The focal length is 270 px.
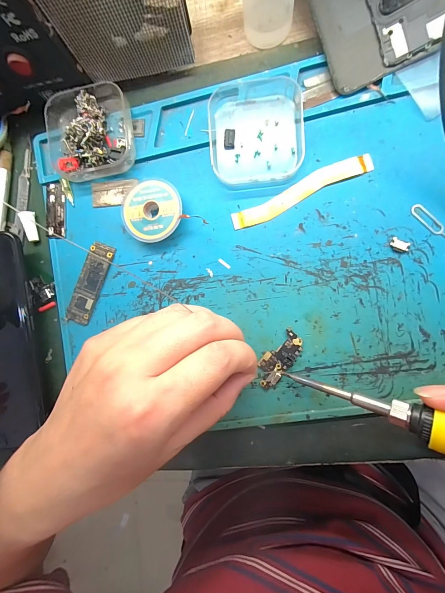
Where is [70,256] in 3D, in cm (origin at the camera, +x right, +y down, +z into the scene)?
(-12.1, -3.2, 21.2)

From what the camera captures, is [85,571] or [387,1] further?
[85,571]

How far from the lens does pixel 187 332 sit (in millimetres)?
137

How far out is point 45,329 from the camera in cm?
21.7

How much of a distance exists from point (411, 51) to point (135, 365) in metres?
0.255

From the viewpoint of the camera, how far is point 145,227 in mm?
194

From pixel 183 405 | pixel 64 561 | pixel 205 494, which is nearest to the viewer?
pixel 183 405

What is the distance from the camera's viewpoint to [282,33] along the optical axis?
19.7cm

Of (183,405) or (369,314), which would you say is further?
(369,314)

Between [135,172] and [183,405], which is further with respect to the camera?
[135,172]

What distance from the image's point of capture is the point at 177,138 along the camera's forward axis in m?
0.203

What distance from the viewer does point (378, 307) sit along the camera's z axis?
0.181 meters

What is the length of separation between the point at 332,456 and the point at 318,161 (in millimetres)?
208

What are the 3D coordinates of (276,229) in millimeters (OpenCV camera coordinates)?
(39, -48, 193)

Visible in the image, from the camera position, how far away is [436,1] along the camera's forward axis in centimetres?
16.3

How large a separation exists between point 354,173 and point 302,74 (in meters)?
0.080

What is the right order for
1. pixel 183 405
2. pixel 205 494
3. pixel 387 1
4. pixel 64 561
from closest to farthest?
pixel 183 405 → pixel 387 1 → pixel 205 494 → pixel 64 561

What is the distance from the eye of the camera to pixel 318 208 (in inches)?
7.42

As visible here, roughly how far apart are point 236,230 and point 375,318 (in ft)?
0.375

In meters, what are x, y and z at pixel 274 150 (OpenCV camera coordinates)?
(0.037, -0.105, 0.191)

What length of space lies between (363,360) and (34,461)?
0.206 meters

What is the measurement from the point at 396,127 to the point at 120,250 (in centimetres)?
21.5

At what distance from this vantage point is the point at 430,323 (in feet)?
0.580
